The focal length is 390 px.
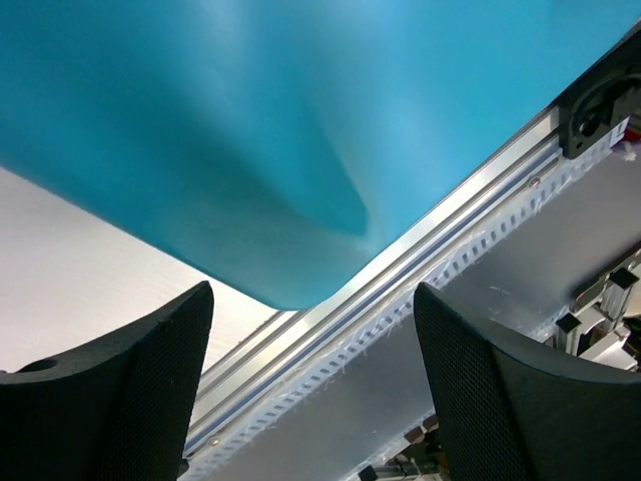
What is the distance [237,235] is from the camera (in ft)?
0.40

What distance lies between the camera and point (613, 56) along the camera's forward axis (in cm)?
25.9

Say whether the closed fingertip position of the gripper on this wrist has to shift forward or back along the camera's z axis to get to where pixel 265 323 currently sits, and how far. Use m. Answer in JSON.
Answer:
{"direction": "forward", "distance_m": 0.132}

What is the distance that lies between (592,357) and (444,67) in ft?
3.03

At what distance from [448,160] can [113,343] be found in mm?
119

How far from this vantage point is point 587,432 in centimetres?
5.7

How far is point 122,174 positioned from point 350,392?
1.279 ft

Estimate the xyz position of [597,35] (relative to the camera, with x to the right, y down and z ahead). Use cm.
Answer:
(9.6, -7.2, 13.5)

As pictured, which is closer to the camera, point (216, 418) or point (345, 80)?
point (345, 80)

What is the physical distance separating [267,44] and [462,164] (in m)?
0.09

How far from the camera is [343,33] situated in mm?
95

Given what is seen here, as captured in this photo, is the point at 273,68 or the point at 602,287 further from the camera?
the point at 602,287

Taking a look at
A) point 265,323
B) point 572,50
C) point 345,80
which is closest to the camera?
point 345,80

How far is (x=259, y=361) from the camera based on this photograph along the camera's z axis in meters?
0.31

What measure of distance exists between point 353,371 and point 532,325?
0.36 m

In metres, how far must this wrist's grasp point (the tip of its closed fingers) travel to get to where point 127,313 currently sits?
0.12

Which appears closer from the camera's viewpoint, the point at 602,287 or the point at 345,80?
the point at 345,80

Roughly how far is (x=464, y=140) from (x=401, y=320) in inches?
10.27

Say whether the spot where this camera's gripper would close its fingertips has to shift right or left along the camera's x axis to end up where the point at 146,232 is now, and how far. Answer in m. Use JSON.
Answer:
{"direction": "left", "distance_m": 0.044}

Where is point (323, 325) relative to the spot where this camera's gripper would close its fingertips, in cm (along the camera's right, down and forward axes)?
(0.5, 4.8, 16.6)

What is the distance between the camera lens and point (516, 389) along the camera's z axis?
0.07 metres

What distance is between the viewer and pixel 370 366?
0.41m

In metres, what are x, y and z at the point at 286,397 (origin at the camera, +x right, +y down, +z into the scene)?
(-0.032, 0.145, 0.367)

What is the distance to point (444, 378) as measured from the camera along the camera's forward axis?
11.1 centimetres

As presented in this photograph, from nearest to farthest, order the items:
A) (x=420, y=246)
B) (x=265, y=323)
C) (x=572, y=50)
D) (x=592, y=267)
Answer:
1. (x=572, y=50)
2. (x=265, y=323)
3. (x=420, y=246)
4. (x=592, y=267)

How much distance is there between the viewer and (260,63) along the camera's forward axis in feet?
0.30

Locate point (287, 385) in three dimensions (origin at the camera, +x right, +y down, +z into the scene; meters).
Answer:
(-0.030, 0.128, 0.352)
